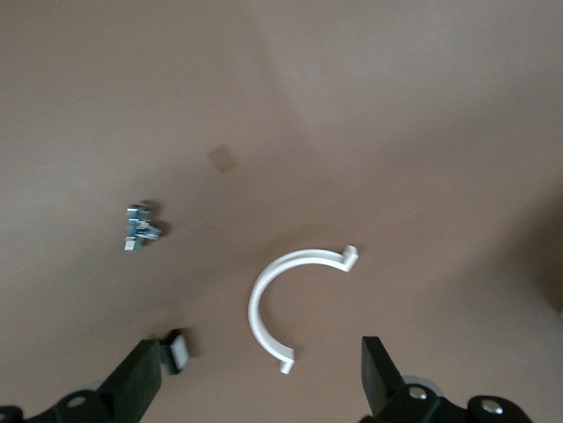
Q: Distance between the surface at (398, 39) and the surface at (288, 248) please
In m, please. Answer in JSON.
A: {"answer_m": 0.266}
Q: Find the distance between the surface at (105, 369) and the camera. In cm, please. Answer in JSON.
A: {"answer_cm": 48.5}
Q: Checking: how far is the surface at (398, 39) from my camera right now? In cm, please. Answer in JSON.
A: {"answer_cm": 36.2}
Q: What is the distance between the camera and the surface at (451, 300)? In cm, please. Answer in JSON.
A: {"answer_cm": 45.5}
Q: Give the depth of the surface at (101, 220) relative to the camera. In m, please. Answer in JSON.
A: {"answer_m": 0.420}
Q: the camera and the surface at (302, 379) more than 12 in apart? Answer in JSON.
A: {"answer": true}
